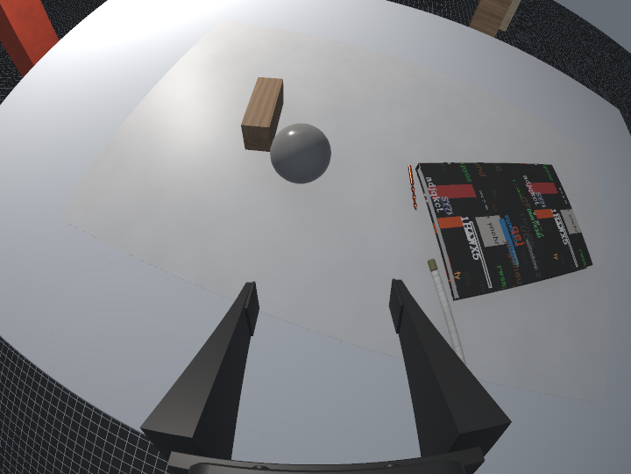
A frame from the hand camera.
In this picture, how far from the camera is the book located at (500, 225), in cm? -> Roughly 29.5 centimetres
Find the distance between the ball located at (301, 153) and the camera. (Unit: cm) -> Roughly 26.4 centimetres
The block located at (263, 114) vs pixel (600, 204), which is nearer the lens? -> The block located at (263, 114)
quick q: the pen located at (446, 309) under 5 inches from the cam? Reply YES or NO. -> NO
